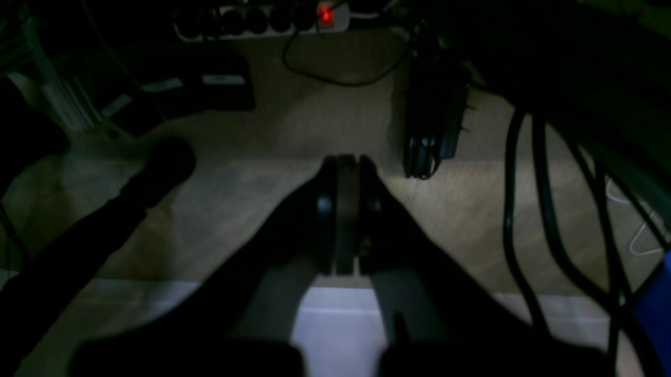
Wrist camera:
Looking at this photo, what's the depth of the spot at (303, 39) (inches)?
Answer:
It's 10.7 inches away.
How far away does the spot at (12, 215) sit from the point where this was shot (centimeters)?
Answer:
That's 41.8 centimeters.
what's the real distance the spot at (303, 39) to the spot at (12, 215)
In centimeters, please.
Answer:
Roughly 51.4 centimeters.
